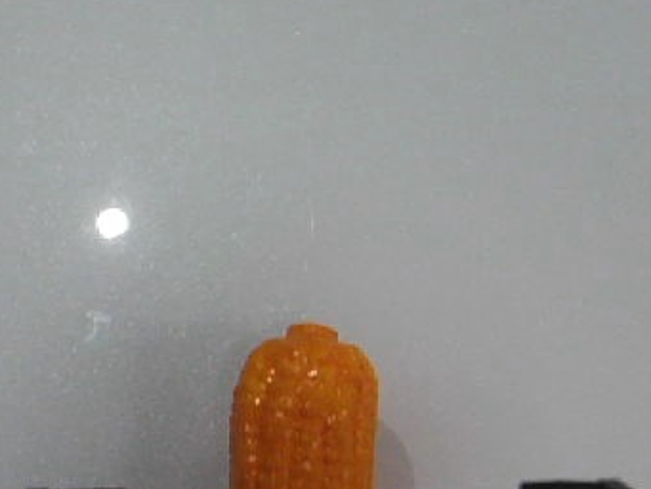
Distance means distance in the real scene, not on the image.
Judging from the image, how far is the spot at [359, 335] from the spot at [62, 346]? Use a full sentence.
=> As the crow flies, the spot at [359, 335] to the spot at [62, 346] is 10.6 centimeters.
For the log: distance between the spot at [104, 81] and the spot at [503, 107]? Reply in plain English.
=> Straight-line distance, the spot at [104, 81] to the spot at [503, 107]: 15.7 centimeters.
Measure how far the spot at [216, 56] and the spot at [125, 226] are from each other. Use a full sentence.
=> The spot at [125, 226] lies at a distance from the spot at [216, 56] of about 8.2 centimeters.
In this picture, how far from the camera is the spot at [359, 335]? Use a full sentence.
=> From where the picture was taken, the spot at [359, 335] is about 33.1 centimeters away.
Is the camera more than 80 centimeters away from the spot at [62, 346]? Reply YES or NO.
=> NO
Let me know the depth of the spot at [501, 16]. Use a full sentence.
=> From where the picture was taken, the spot at [501, 16] is about 38.9 centimeters away.
